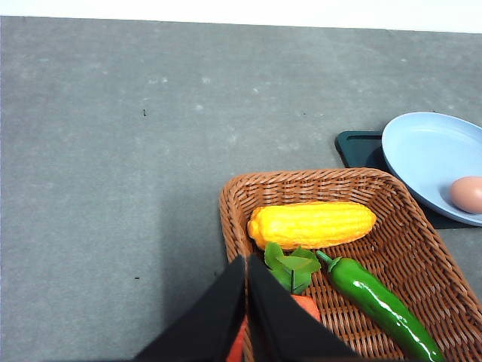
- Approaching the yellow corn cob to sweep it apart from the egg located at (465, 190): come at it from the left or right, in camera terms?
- right
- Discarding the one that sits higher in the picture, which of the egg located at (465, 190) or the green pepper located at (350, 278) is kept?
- the green pepper
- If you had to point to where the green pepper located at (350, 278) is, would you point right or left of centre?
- right
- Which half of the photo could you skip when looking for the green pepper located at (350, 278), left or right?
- left
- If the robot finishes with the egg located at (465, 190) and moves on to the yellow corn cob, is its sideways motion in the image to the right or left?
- left
